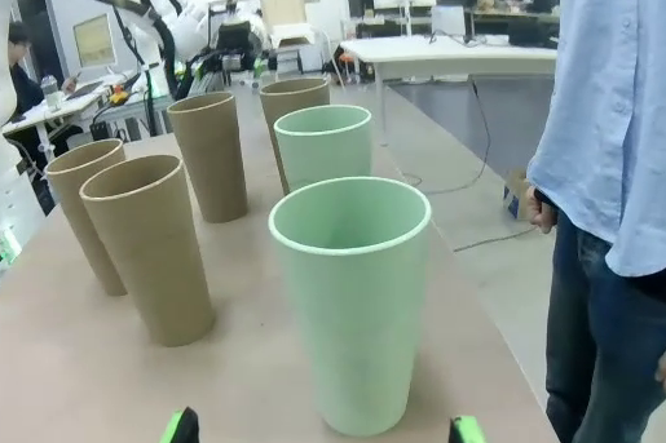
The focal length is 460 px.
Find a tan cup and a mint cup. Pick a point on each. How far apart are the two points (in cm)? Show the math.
Tan cup: pixel (137, 202), depth ≈ 32.5 cm
Mint cup: pixel (352, 235), depth ≈ 29.4 cm
Gap in the image plane ≈ 15.4 cm
Depth gap = 32.5 − 29.4 = 3.1 cm
Straight-line distance = √(gap in the image plane² + depth gap²) = √(15.4² + 3.1²) = 15.7 cm
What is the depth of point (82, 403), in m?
0.369
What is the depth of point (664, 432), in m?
1.076
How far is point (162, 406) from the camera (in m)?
0.358
